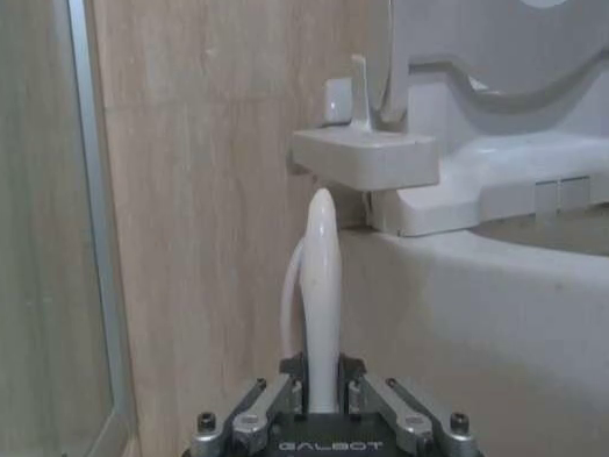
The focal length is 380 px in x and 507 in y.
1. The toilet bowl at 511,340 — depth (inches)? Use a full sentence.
The distance from the camera to the toilet bowl at 511,340 is 10.4in.
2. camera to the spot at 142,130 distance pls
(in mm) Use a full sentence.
In camera coordinates, the spot at 142,130 has a depth of 684mm.
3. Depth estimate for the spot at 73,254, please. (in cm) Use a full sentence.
In this image, the depth of the spot at 73,254 is roughly 58.2cm.
